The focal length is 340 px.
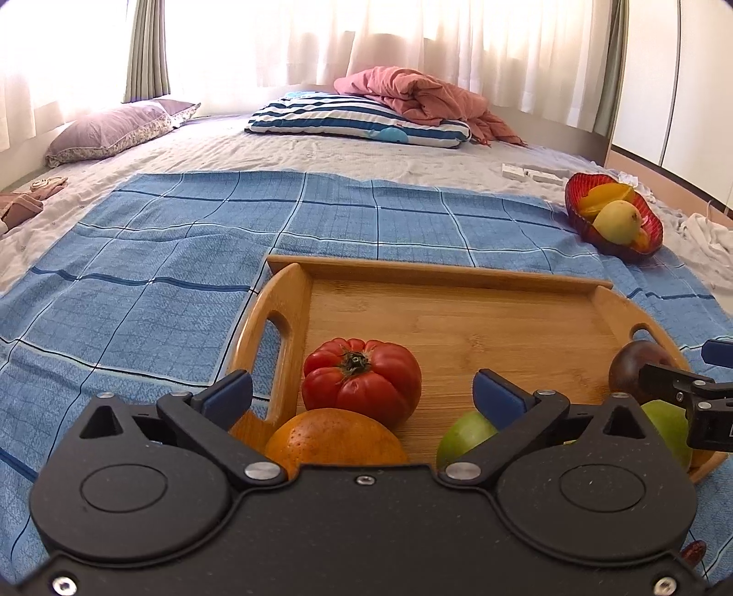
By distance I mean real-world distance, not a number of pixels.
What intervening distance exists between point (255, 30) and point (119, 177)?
104.8 centimetres

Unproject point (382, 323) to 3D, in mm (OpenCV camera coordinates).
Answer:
(13, 26, 263)

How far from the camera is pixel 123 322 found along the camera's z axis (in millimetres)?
232

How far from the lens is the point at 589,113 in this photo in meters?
1.32

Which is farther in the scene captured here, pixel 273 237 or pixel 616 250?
pixel 616 250

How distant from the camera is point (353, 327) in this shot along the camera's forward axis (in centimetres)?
25.6

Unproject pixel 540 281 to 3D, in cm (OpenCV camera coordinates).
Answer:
(17.8, -0.8, 31.4)

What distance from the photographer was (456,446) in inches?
5.09

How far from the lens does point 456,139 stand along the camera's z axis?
3.066 ft

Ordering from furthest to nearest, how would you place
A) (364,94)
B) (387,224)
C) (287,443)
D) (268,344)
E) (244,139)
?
1. (364,94)
2. (244,139)
3. (387,224)
4. (268,344)
5. (287,443)

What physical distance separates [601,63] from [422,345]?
1.94 meters

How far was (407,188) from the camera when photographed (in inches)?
20.15

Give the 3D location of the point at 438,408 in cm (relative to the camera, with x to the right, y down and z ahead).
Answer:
(4.6, 7.4, 20.1)

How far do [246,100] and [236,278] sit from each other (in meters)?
1.39

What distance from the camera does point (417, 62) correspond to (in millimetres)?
1261

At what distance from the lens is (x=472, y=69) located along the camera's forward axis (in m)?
1.25

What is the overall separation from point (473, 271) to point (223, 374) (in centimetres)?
23.0

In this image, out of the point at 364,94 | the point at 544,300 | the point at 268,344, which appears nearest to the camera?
the point at 268,344

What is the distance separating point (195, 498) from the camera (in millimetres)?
47

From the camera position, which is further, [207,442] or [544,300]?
[544,300]

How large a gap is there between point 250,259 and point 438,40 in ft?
4.87

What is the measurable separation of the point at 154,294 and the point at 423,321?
23.2cm

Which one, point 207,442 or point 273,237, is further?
point 273,237
